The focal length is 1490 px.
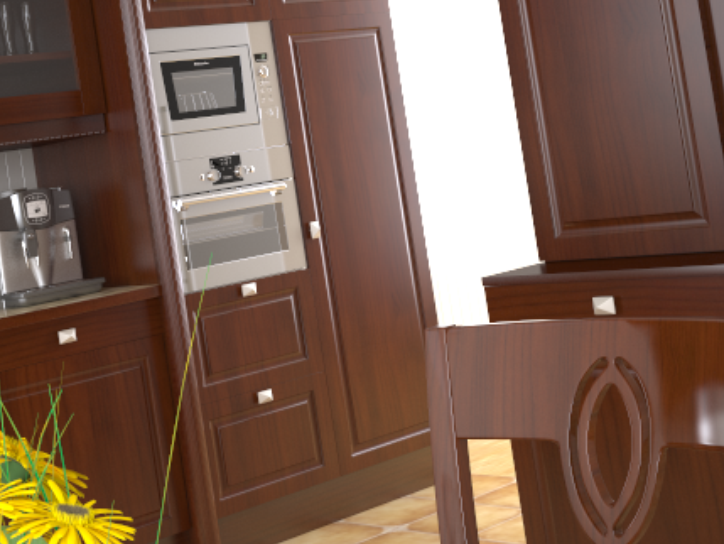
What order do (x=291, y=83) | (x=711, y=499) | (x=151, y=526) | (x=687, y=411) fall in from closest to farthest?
(x=687, y=411) → (x=711, y=499) → (x=151, y=526) → (x=291, y=83)

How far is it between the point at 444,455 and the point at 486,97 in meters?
4.83

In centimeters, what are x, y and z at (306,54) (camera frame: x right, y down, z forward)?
(-17, -67, 459)

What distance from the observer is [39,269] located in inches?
165

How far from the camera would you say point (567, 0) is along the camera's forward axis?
3017mm

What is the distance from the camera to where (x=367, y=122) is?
187 inches

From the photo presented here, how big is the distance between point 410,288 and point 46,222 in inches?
48.8

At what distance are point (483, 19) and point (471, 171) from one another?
0.63m

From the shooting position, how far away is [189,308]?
14.0 feet

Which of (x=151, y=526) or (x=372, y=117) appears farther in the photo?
(x=372, y=117)

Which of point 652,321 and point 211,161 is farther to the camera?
point 211,161

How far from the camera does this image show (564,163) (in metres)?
3.10

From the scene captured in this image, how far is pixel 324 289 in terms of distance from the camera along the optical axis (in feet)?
15.1

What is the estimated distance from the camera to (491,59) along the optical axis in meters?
5.99

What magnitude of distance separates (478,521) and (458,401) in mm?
3220

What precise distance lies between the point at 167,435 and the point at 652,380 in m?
3.22

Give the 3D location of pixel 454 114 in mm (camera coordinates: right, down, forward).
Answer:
(364, -619, 5831)

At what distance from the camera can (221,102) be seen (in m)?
4.38

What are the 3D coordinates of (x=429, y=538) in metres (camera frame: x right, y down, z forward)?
(0.19, 0.73, 4.28)

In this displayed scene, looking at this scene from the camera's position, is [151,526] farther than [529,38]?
Yes

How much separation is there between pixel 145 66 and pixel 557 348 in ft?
10.2

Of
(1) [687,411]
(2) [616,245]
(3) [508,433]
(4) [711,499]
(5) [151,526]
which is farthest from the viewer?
(5) [151,526]

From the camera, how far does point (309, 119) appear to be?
459 cm
